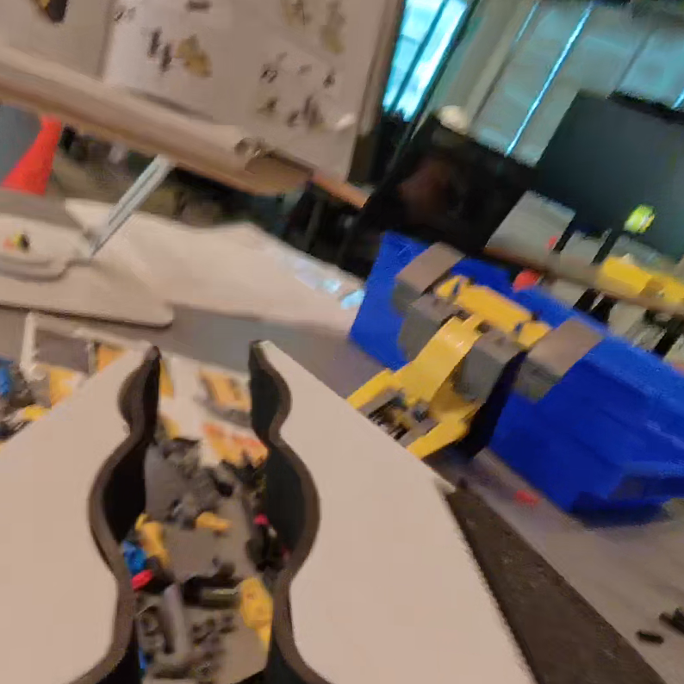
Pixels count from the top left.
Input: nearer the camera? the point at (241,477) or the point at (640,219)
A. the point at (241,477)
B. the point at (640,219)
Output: A
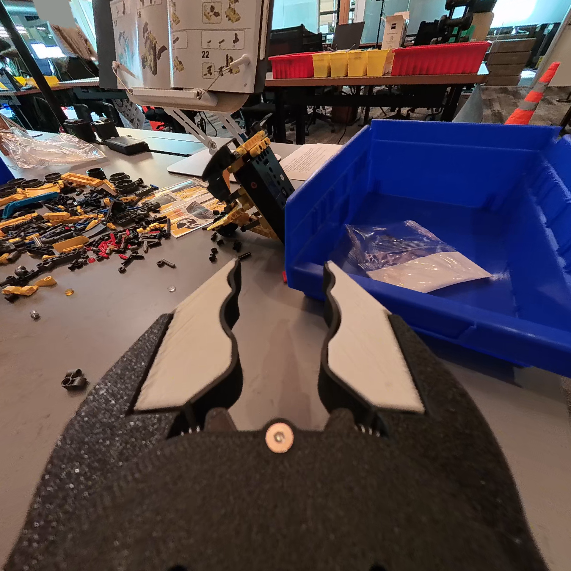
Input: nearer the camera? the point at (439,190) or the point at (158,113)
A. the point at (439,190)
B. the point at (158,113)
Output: A
